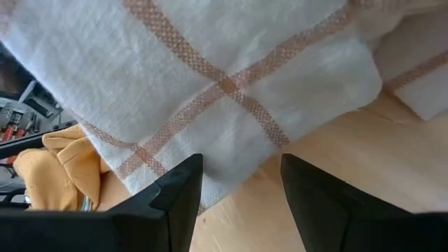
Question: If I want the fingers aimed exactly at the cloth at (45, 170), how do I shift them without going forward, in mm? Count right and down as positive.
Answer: -282, 131

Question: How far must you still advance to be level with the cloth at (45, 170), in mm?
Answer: 199

